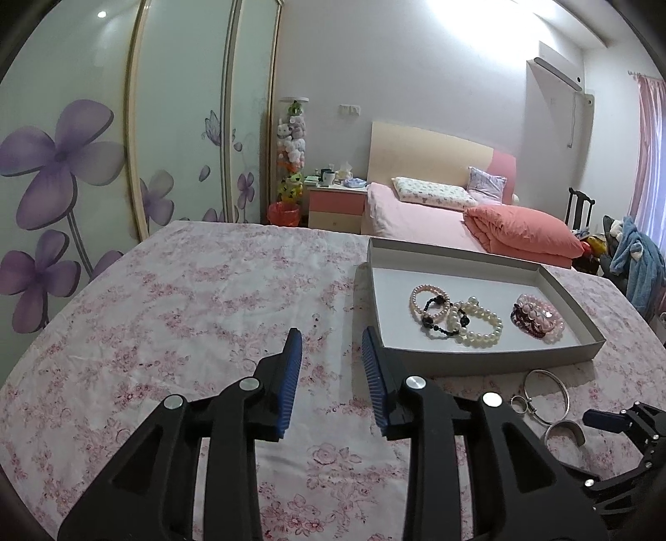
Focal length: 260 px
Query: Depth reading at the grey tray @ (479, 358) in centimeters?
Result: I'd estimate 18.3 centimeters.
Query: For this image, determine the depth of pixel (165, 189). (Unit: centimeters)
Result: Maybe 87.0 centimeters.
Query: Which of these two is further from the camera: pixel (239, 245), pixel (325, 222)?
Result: I'd go with pixel (325, 222).
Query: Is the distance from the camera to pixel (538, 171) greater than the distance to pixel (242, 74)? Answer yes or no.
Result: yes
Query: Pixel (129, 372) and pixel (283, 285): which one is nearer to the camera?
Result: Pretty sure it's pixel (129, 372).
